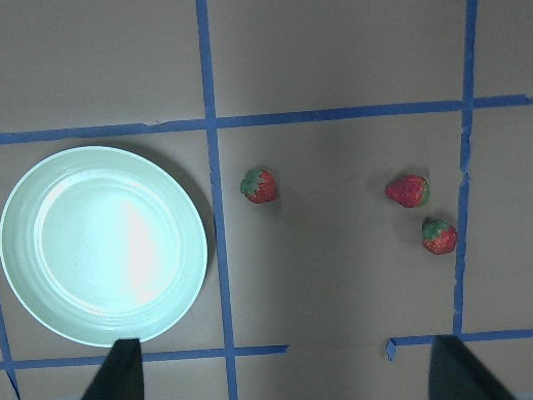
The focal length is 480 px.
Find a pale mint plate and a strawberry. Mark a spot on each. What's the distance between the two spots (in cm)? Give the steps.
Pale mint plate: pixel (102, 239), depth ≈ 47.0 cm
Strawberry: pixel (410, 190), depth ≈ 43.6 cm
Difference in the image plane ≈ 29.3 cm
Depth difference = 47.0 − 43.6 = 3.4 cm
Total distance = √(difference in the image plane² + depth difference²) = √(29.3² + 3.4²) = 29.5 cm
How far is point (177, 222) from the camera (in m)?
0.462
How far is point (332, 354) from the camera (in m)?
0.508
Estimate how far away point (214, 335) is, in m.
0.502
